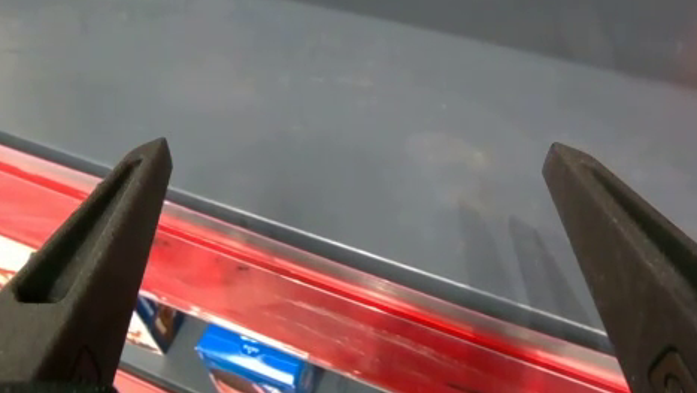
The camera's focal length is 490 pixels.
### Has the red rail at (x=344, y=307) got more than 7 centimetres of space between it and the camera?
Yes.

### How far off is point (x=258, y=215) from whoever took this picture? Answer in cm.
16.7 centimetres.

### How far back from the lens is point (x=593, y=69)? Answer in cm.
21.8 centimetres.

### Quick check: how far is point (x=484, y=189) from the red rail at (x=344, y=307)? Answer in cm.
6.5 centimetres.

